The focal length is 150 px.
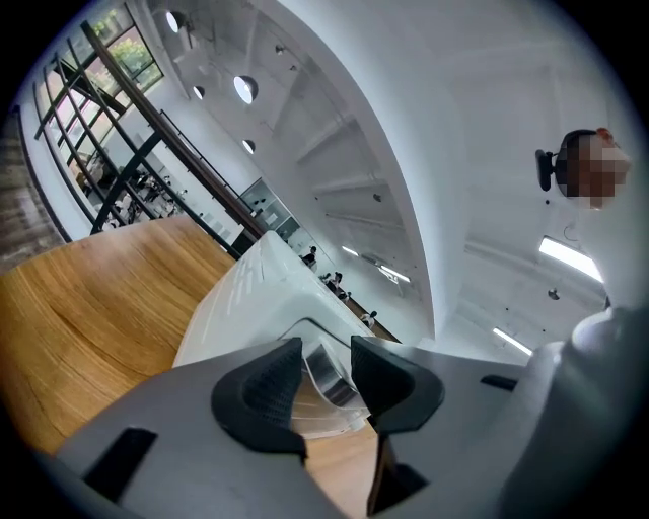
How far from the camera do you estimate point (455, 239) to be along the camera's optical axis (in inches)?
82.05

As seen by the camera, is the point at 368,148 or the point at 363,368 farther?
the point at 368,148

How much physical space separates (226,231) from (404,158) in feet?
16.90

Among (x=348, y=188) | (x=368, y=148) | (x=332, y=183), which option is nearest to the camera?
(x=368, y=148)

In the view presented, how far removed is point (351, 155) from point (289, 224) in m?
3.78

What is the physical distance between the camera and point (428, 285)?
7.110 feet

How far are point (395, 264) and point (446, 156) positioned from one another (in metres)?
3.84

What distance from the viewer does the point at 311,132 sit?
3.21m

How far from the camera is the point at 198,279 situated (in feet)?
1.29

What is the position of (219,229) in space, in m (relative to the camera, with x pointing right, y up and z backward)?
(-3.413, 1.055, -4.439)

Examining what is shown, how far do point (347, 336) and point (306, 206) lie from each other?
6243 millimetres

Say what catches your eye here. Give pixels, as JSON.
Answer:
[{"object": "glass door", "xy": [322, 417]}]

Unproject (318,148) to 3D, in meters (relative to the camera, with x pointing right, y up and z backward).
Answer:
(-0.120, 3.058, -3.592)

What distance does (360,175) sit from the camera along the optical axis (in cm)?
340.8

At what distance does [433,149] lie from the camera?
47.59 inches

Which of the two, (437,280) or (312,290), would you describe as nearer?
(312,290)

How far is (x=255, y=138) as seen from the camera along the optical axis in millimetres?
4015

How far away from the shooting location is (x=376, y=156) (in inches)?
47.09
